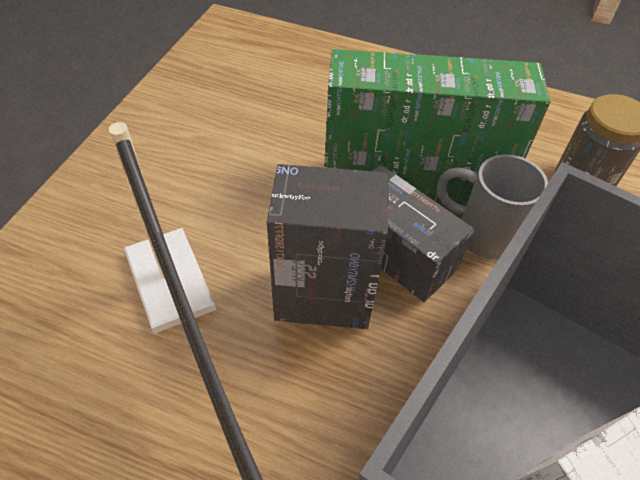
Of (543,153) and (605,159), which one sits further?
(543,153)

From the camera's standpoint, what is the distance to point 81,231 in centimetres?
61.7

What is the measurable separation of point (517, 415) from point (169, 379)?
0.32m

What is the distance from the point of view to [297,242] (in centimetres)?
45.0

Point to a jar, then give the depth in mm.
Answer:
[605, 138], 595 mm

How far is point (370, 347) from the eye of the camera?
0.54 meters

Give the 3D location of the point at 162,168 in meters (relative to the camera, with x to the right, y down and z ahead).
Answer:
(-0.188, -0.086, 0.677)

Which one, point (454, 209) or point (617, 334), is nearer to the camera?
point (617, 334)

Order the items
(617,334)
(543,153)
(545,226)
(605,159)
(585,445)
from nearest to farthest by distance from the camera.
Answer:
(585,445) < (545,226) < (617,334) < (605,159) < (543,153)

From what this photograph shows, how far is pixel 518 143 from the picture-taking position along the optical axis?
56.9cm

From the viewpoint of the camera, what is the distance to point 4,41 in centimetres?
187.6

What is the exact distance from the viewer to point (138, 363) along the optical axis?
52.7 cm

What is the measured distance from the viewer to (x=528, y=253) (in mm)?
539

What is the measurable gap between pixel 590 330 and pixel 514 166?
18.0cm

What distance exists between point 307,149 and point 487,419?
37.6 centimetres

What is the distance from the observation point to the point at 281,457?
479 millimetres

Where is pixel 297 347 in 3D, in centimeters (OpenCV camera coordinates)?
(-2.2, 10.3, 54.1)

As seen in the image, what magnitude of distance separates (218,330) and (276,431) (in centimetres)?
11.5

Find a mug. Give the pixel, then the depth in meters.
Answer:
(491, 209), 0.556 meters
